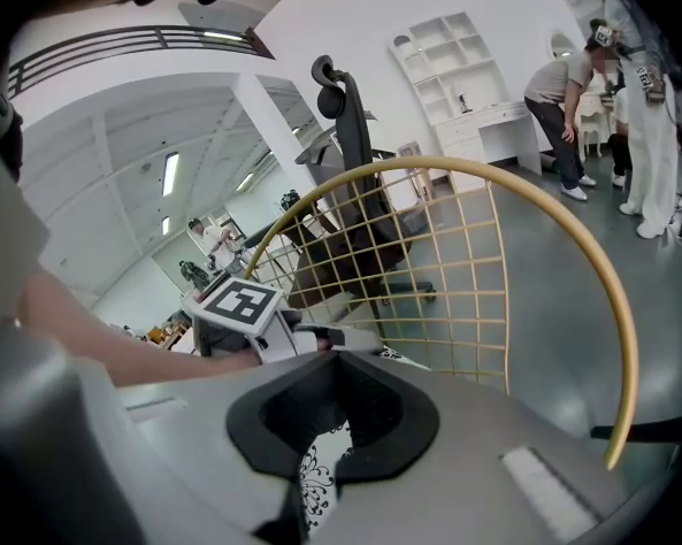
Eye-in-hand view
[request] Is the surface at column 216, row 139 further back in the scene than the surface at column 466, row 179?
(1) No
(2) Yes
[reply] (2) Yes
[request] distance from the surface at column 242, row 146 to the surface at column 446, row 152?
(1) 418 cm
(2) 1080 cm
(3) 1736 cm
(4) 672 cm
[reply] (1) 418 cm
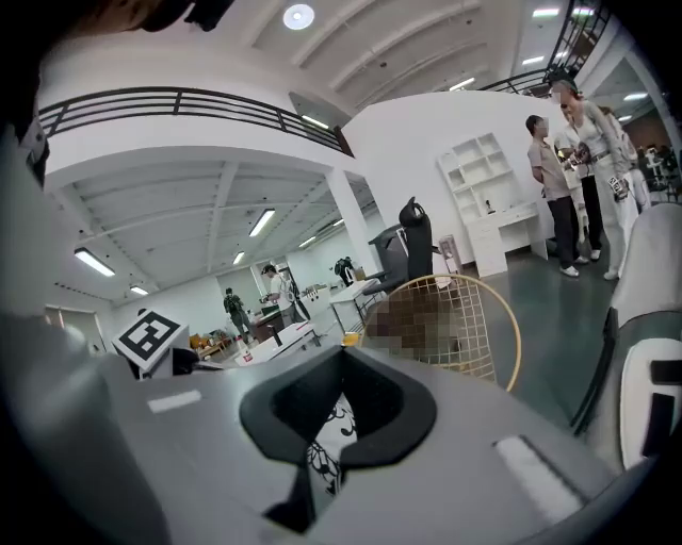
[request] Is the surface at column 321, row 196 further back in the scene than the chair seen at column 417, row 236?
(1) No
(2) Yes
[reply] (2) Yes
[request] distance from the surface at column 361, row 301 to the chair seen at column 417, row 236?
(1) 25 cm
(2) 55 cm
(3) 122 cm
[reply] (3) 122 cm
